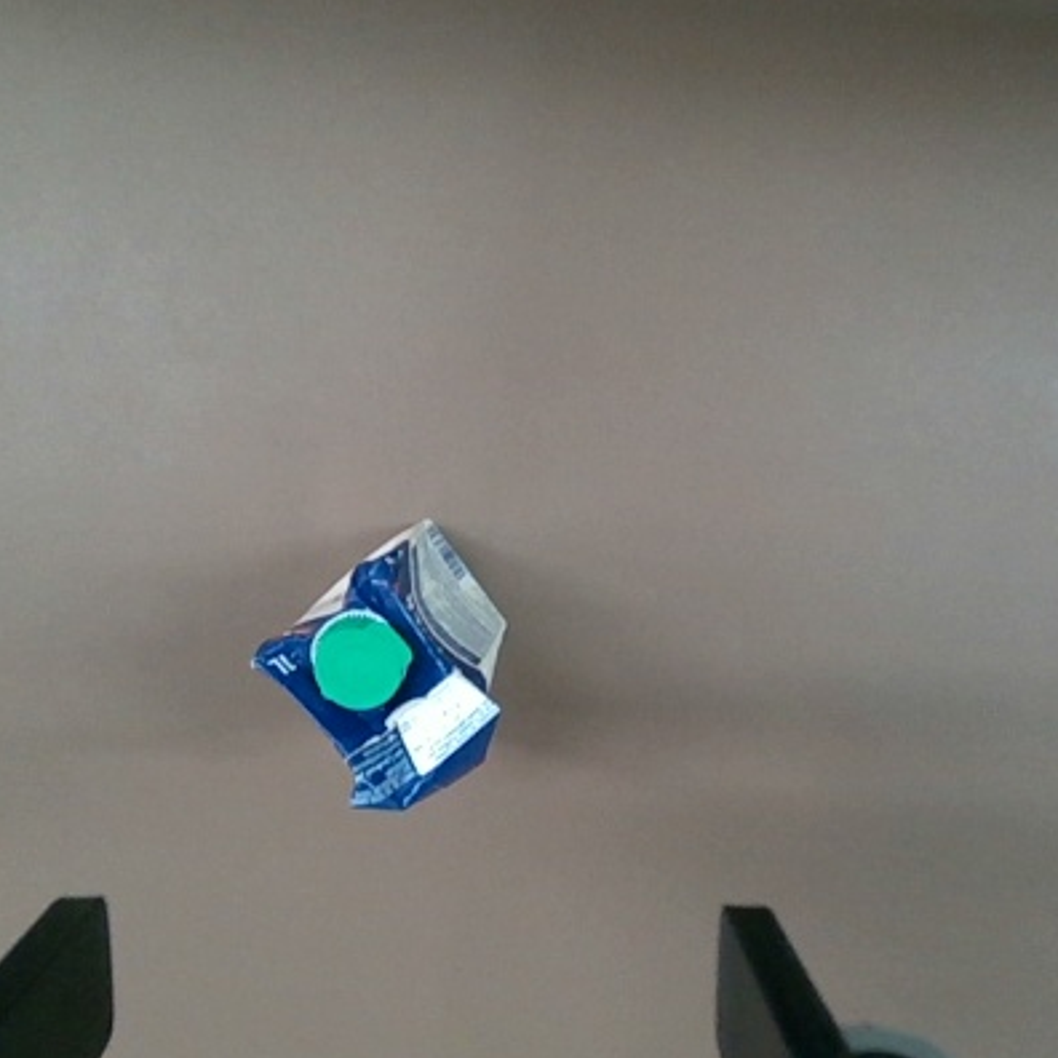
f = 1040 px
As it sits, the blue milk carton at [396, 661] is 8 inches tall.
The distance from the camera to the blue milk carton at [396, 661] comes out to 14 inches.
